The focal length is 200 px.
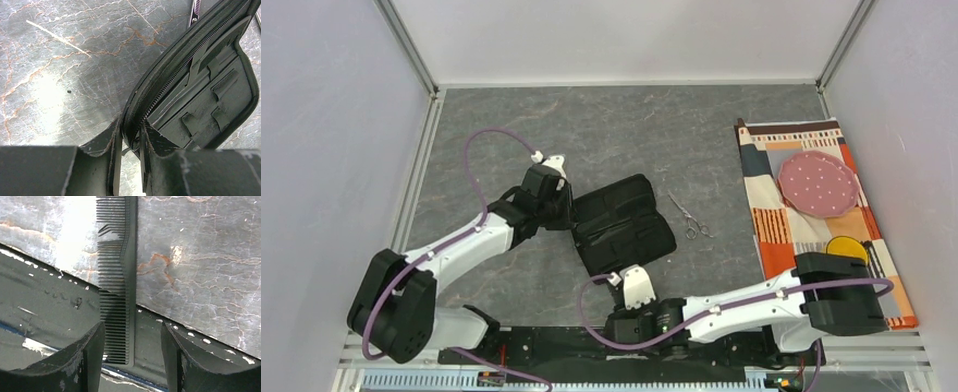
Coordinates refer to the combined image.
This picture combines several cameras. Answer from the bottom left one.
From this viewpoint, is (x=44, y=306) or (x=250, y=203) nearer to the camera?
(x=250, y=203)

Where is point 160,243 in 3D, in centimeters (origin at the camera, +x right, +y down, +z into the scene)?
(2.1, -3.6, 14.1)

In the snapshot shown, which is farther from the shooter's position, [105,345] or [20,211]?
[105,345]

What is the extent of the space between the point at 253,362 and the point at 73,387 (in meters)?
0.16

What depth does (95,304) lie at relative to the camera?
15.7 centimetres

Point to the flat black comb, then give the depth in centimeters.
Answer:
[118, 273], 14.9 centimeters

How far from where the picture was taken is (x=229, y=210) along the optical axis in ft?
0.44

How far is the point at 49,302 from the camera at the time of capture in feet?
0.52

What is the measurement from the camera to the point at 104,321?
0.16 metres

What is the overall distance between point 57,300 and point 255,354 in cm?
17.1

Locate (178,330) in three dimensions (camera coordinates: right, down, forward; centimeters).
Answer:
(3.9, 3.0, 16.1)

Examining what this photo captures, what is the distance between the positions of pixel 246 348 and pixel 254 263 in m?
0.07

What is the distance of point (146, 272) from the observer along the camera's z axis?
5.82 inches

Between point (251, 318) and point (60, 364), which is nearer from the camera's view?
point (60, 364)

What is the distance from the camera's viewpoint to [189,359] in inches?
3.14

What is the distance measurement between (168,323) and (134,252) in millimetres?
62

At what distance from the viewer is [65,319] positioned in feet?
0.53

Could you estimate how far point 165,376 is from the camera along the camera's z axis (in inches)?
6.84
